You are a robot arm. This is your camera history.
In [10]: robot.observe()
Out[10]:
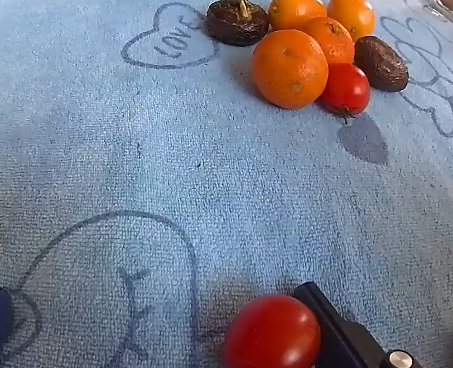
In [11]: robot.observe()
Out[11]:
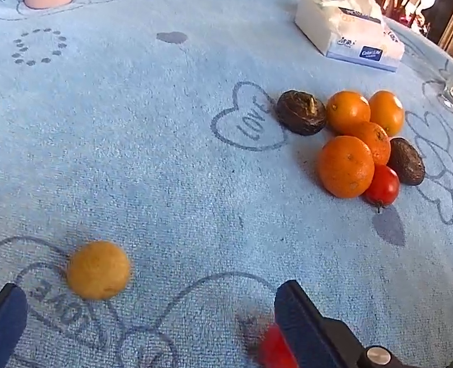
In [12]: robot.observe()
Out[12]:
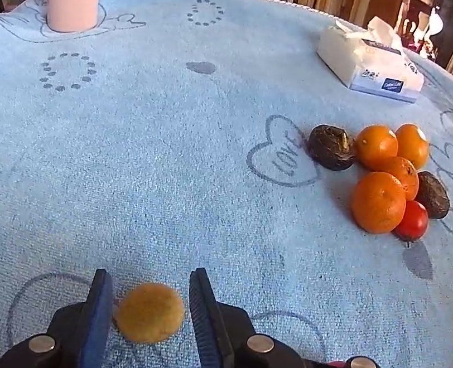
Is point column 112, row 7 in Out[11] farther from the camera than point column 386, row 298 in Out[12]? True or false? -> True.
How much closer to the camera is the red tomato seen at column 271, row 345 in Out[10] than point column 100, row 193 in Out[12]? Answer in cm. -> 10.0 cm.
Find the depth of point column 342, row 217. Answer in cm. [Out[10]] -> 13.6 cm.
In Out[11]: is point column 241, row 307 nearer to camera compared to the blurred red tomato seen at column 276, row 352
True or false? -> False.
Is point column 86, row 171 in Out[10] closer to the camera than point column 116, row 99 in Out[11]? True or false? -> True.
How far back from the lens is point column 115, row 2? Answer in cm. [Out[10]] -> 21.8 cm.
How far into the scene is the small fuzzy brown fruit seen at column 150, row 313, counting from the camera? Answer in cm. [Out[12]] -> 12.4 cm.
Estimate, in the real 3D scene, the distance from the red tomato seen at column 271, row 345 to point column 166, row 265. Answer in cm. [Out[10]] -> 4.8 cm.
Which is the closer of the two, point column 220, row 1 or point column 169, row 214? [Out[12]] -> Point column 169, row 214.
